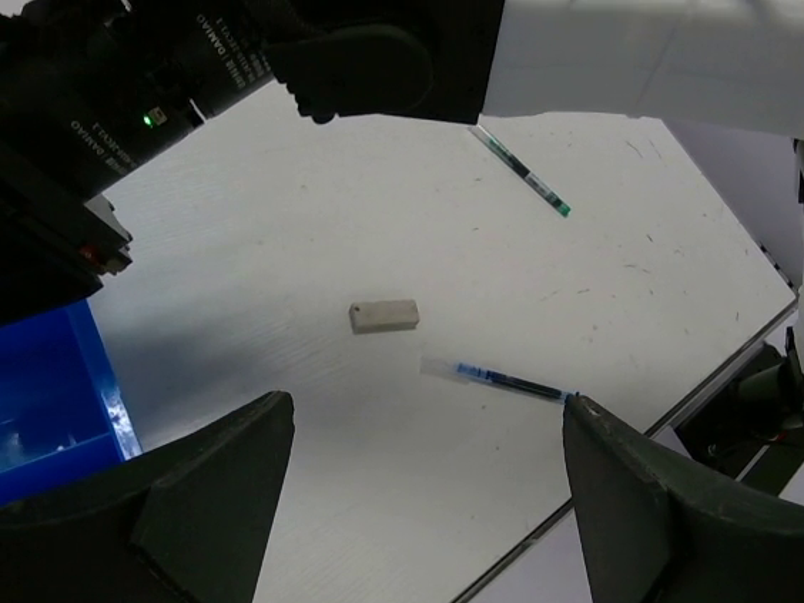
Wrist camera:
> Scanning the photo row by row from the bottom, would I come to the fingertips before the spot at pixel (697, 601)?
no
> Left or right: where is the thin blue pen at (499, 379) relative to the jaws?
right
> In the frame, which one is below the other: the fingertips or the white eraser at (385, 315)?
the fingertips
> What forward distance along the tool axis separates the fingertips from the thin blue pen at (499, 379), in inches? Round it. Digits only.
8
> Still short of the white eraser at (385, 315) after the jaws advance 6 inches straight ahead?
yes
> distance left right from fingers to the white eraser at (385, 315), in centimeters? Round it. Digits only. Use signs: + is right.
-4
